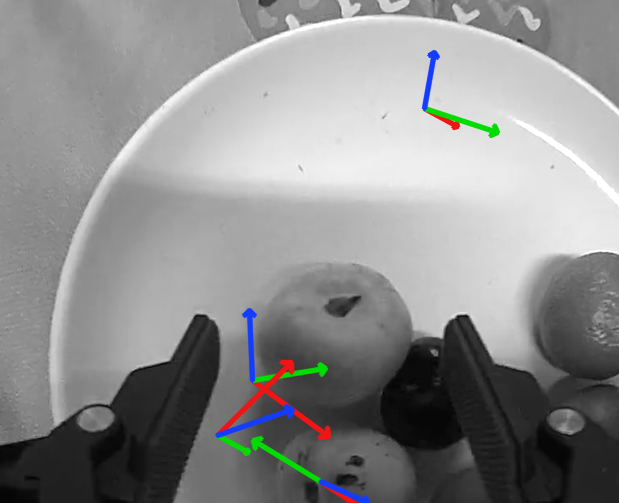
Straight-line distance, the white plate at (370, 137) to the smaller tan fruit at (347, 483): 125 millimeters.
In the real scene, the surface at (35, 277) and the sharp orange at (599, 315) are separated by 193 millimeters, point to point.
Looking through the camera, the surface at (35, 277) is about 158 millimeters away.
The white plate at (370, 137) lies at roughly 187 millimeters from the camera.
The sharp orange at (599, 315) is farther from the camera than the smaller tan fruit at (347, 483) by 26 millimeters.
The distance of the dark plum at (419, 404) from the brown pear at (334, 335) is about 33 millimeters.
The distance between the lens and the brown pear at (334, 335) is 134 millimeters.
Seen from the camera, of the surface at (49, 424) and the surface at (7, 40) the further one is the surface at (7, 40).
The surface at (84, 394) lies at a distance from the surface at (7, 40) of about 162 millimeters.
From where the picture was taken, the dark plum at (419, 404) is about 138 millimeters away.
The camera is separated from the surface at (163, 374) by 96 millimeters.
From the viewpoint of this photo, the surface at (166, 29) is 195 millimeters away.
